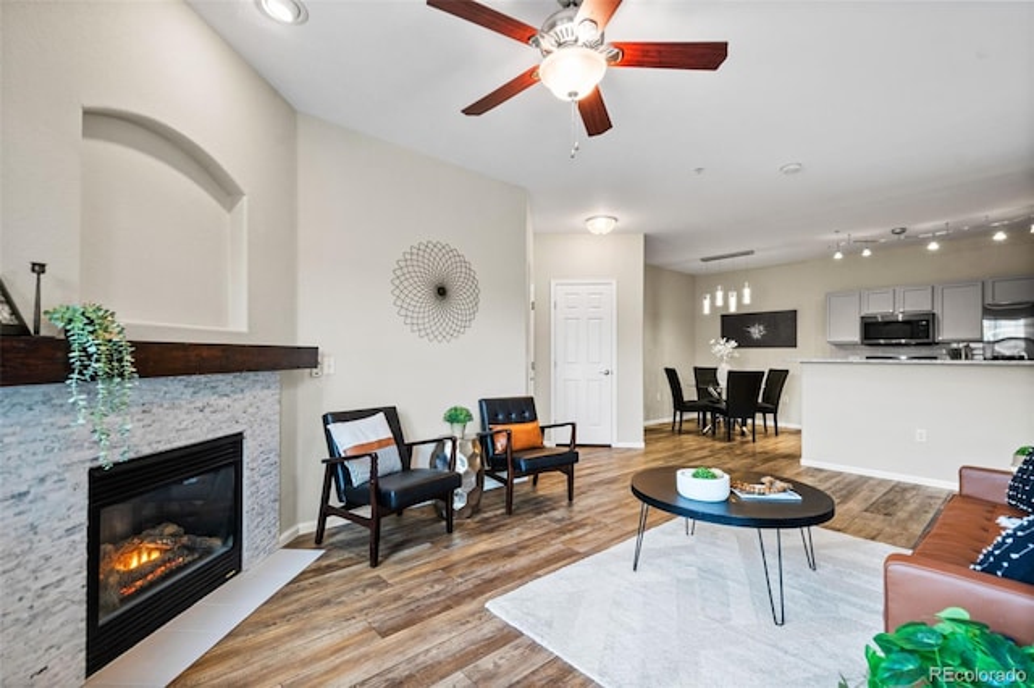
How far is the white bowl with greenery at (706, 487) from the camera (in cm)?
222.3
